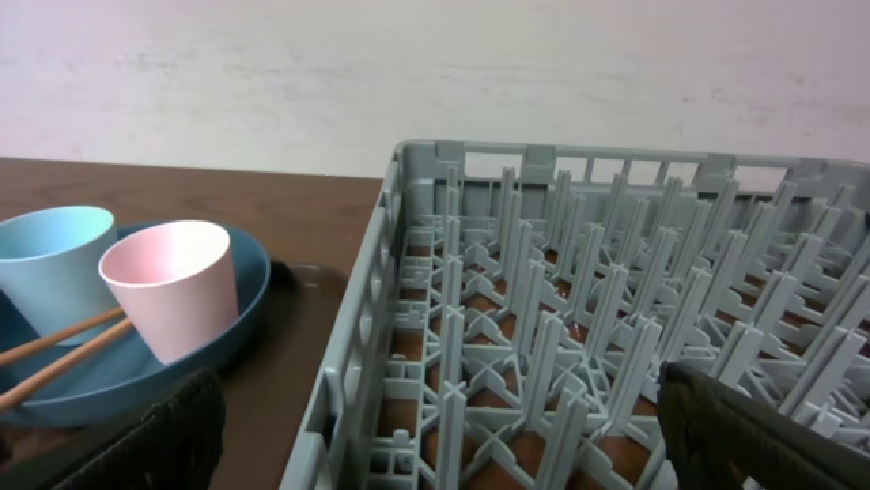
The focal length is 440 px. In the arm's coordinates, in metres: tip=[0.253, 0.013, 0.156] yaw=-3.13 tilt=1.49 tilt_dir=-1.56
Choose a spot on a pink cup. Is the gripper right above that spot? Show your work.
Pink cup: pixel (171, 285)
Where the gripper would land: below the image
Error right in the image ≈ -0.149 m
Error up in the image ≈ 0.144 m
Image right, in the arm's axes = (cos(yaw), sin(yaw)) = (cos(-3.13), sin(-3.13)) = (-1.000, -0.012)
Image up, in the arm's axes = (-sin(yaw), cos(yaw)) = (0.012, -1.000)
Move = error right · image right + error up · image up = -0.149 · (-1.000, -0.012) + 0.144 · (0.012, -1.000) = (0.151, -0.142) m
Goal = tip + move = (0.253, 0.013) + (0.151, -0.142) = (0.404, -0.129) m
Length of the move = √(0.151² + (-0.142)²) = 0.207 m
Lined up (within 0.02 m)? 0.207 ≥ 0.02, so no
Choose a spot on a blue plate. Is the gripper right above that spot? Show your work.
Blue plate: pixel (204, 355)
Where the gripper would land: below the image
Error right in the image ≈ -0.142 m
Error up in the image ≈ 0.142 m
Image right, in the arm's axes = (cos(yaw), sin(yaw)) = (cos(-3.13), sin(-3.13)) = (-1.000, -0.012)
Image up, in the arm's axes = (-sin(yaw), cos(yaw)) = (0.012, -1.000)
Move = error right · image right + error up · image up = -0.142 · (-1.000, -0.012) + 0.142 · (0.012, -1.000) = (0.144, -0.140) m
Goal = tip + move = (0.253, 0.013) + (0.144, -0.140) = (0.397, -0.127) m
Length of the move = √(0.144² + (-0.140)²) = 0.201 m
Lined up (within 0.02 m)? 0.201 ≥ 0.02, so no
